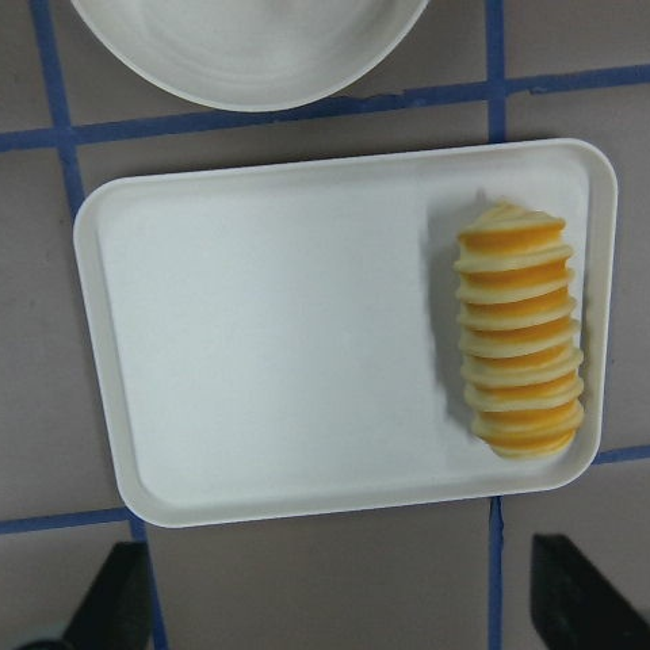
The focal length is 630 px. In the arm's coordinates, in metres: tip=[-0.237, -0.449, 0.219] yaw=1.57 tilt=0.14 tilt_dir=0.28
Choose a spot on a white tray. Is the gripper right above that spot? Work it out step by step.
White tray: at (270, 305)
Spot straight below the gripper: (295, 329)
Gap right in the picture ≈ -0.015 m
Gap up in the picture ≈ 0.016 m
Picture right, in the arm's axes = (cos(yaw), sin(yaw)) = (cos(1.57), sin(1.57)) = (0.001, 1.000)
Picture up, in the arm's axes = (-sin(yaw), cos(yaw)) = (-1.000, 0.001)
Move = gap right × picture right + gap up × picture up = -0.015 × (0.001, 1.000) + 0.016 × (-1.000, 0.001) = (-0.016, -0.015) m
New position = tip + move = (-0.237, -0.449) + (-0.016, -0.015) = (-0.253, -0.464) m
Length of the move = √((-0.016)² + (-0.015)²) = 0.022 m
Lined up (within 0.02 m)? 0.022 ≥ 0.02, so no
